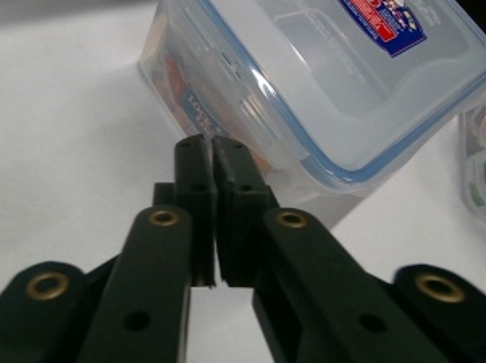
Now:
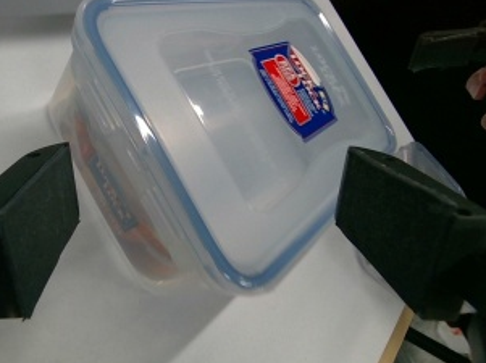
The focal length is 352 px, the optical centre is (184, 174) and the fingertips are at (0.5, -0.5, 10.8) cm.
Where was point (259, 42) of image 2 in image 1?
out of view
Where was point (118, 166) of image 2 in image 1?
[212, 90]
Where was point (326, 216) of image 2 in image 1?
[428, 124]
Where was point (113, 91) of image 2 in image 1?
[204, 16]
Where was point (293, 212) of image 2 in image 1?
[389, 120]
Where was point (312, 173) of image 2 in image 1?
[404, 87]
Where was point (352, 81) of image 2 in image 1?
[441, 2]
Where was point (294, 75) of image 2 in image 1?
out of view
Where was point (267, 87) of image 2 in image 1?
[346, 8]
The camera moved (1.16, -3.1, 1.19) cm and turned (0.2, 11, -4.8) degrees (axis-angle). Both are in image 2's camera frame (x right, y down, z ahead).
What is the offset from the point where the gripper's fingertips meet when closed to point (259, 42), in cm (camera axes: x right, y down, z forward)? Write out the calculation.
In image 1: out of view, so can't triangulate
Depth: about 17.2 cm
Right of the camera = (x - centre x) * depth / focal length = (259 - 184) * 17.2 / 352 = 3.7 cm
Down from the camera = (y - centre y) * depth / focal length = (42 - 174) * 17.2 / 352 = -6.5 cm
Offset = (right, down, depth) - fingertips = (3.7, -6.5, 17.2) - (0.5, -0.5, 10.8) = (3.2, -6.0, 6.4) cm
Is that point where the fingertips would close? no
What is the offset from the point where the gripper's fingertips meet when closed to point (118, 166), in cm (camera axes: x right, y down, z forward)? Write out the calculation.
In image 1: (212, 90)
Lens distortion: small
Corrected for the turn = (212, 90) rotated by (-0.2, -11, 4.8) degrees = (151, 91)
Disparity in y = 91 - 166 = -75 px
Pixels from centre = 91 - 174 = -83 px
Depth = (focal length * move down - pixels from centre * move ahead) / disparity = (352 * (-3.1) - (-83) * 1.19) / (-75) = (-1091.2 - (-98.77)) / (-75) = -992.43 / (-75) = 13.2 cm
Right of the camera = (x - centre x) * depth / focal length = (118 - 184) * 13.2 / 352 = -2.5 cm
Down from the camera = (y - centre y) * depth / focal length = (166 - 174) * 13.2 / 352 = -0.3 cm
Offset = (right, down, depth) - fingertips = (-2.5, -0.3, 13.2) - (0.5, -0.5, 10.8) = (-3.0, 0.2, 2.4) cm
Is that point where the fingertips would close? no
